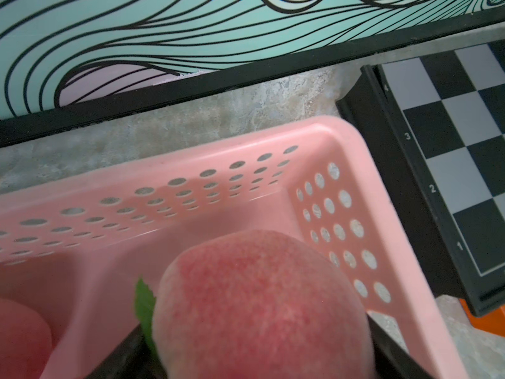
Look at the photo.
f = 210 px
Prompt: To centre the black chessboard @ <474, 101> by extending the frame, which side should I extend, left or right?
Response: Right

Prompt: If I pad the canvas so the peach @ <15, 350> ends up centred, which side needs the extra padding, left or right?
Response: Left

